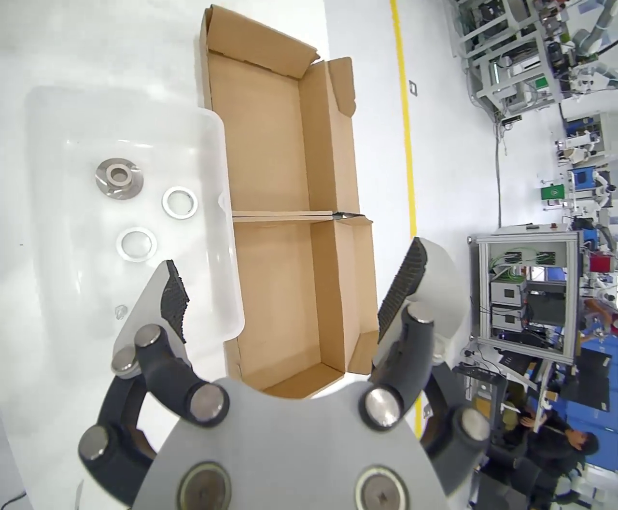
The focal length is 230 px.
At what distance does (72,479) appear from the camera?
0.273m

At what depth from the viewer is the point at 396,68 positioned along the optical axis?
1907 millimetres

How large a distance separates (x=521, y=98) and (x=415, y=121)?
245.1 centimetres

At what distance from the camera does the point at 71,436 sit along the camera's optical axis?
0.277m

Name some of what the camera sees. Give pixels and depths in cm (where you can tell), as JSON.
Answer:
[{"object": "tray", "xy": [228, 203], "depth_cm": 30.9}, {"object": "small bolt", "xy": [120, 310], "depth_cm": 31.5}, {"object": "hub", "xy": [118, 178], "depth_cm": 31.0}, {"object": "rings", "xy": [136, 243]}]

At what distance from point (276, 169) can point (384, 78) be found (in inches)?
76.67

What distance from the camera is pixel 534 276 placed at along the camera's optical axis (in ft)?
7.826

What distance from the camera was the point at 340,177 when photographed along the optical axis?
48.0 cm

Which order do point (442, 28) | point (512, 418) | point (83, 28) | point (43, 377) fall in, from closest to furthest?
point (43, 377)
point (83, 28)
point (512, 418)
point (442, 28)

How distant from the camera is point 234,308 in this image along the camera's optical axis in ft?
1.057

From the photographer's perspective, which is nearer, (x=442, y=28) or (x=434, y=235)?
(x=434, y=235)

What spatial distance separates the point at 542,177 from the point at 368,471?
724.1cm

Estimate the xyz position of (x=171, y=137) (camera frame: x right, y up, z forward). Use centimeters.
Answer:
(-18.6, 16.2, 34.4)

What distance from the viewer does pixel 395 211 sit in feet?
6.006

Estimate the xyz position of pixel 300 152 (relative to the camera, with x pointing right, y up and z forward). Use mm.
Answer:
(7, 199, 490)

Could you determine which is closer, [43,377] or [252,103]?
[43,377]

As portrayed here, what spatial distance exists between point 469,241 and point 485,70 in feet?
7.588

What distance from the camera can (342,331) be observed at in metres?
0.463
